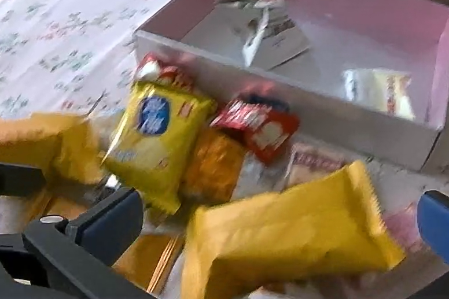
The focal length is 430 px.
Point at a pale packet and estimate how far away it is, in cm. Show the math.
Position in the image: (378, 90)
Endpoints: (343, 80), (410, 97)
Size in the image = √((410 - 343)² + (97 - 80)²) = 69 px
Physical size ≈ 5.7 cm
Depth = focal length · physical size / size in the image = 430 · 5.7 / 69 = 35.5 cm
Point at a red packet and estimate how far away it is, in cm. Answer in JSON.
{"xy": [262, 125], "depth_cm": 29.1}
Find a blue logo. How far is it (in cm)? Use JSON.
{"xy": [154, 115], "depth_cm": 26.9}
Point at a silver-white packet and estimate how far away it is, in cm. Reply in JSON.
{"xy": [265, 29], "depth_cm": 35.8}
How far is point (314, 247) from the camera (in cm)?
20.4
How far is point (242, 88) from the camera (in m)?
0.321
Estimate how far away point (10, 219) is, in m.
0.239
